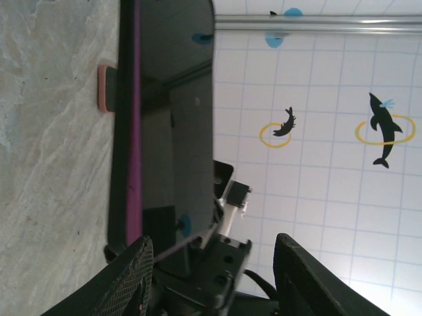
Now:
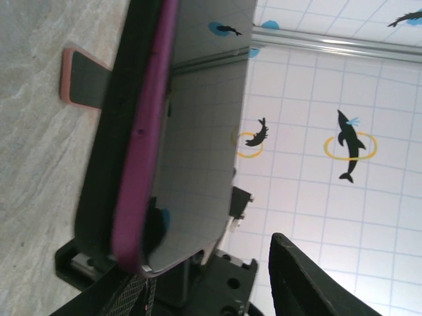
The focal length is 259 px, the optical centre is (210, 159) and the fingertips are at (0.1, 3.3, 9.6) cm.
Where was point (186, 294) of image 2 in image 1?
[188, 269]
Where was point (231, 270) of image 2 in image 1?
[227, 250]
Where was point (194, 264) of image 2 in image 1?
[192, 249]
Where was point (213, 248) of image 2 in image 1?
[211, 235]
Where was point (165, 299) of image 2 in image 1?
[174, 272]
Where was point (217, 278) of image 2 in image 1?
[218, 259]
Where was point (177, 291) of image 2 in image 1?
[180, 266]
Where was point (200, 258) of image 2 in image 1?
[199, 244]
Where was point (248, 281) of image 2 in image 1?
[239, 257]
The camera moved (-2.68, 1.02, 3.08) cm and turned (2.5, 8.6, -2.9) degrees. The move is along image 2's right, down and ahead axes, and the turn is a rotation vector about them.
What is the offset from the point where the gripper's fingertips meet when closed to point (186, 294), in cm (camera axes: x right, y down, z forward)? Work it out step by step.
Match in image 1: (188, 269)
Lens distortion: small
With the camera's turn undone = (188, 269) rotated by (-2.5, -8.6, 2.9) degrees = (141, 283)
Disparity in x = 141 - 186 = -45 px
Pixels from centre = 141 - 210 = -69 px
Depth = (focal length × move right - pixels from centre × move ahead) / disparity = (259 × (-2.68) - (-69) × 3.08) / (-45) = (-694.12 - (-212.52)) / (-45) = -481.6 / (-45) = 10.7 cm
Right of the camera = (x - centre x) × depth / focal length = (186 - 210) × 10.7 / 259 = -1.0 cm
Down from the camera = (y - centre y) × depth / focal length = (294 - 159) × 10.7 / 259 = 5.6 cm
From the fingertips = (right, down, depth) - fingertips = (-1.0, 5.6, 10.7) - (0.1, 3.3, 9.6) = (-1.1, 2.3, 1.1) cm
Between the fingers? no
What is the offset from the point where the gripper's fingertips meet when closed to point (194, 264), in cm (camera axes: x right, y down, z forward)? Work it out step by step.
Match in image 1: (192, 249)
Lens distortion: small
With the camera's turn undone = (192, 249) rotated by (-2.5, -8.6, 2.9) degrees = (147, 262)
Disparity in x = 147 - 194 = -47 px
Pixels from centre = 147 - 210 = -63 px
Depth = (focal length × move right - pixels from centre × move ahead) / disparity = (259 × (-2.68) - (-63) × 3.08) / (-47) = (-694.12 - (-194.04)) / (-47) = -500.08 / (-47) = 10.6 cm
Right of the camera = (x - centre x) × depth / focal length = (194 - 210) × 10.6 / 259 = -0.7 cm
Down from the camera = (y - centre y) × depth / focal length = (264 - 159) × 10.6 / 259 = 4.3 cm
From the fingertips = (right, down, depth) - fingertips = (-0.7, 4.3, 10.6) - (0.1, 3.3, 9.6) = (-0.8, 1.0, 1.0) cm
Between the fingers? maybe
